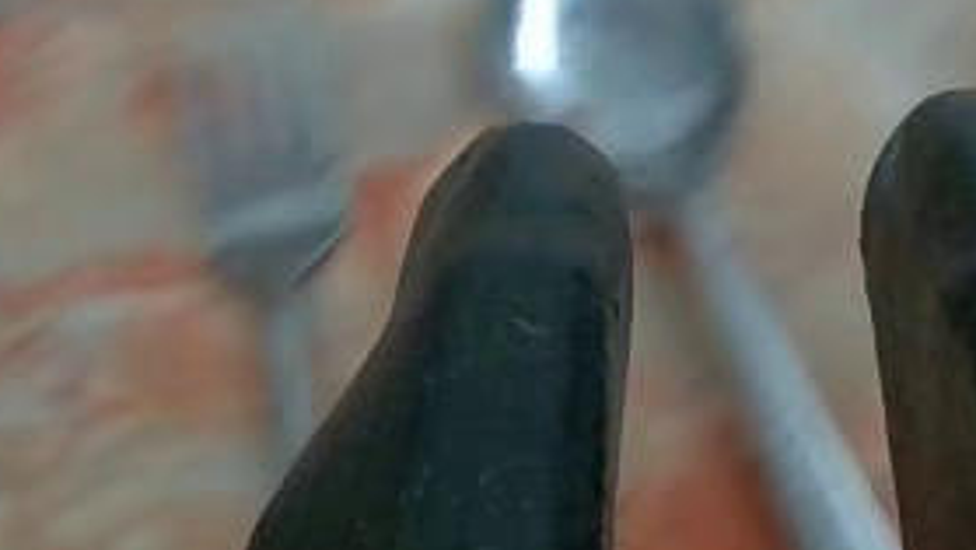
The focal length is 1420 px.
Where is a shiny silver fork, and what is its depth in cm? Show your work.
Position in the image: (264, 141)
Opposite edges: (207, 255), (342, 234)
Apparent size = sqrt((342 - 207)^2 + (255 - 234)^2) = 137 px
True size ≈ 2.2 cm
Distance = focal length * true size / apparent size = 1420 * 2.2 / 137 = 22.8 cm
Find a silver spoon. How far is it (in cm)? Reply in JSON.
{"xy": [613, 43], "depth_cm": 22.5}
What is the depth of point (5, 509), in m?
0.20
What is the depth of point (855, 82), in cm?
23.9
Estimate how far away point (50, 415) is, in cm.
20.8
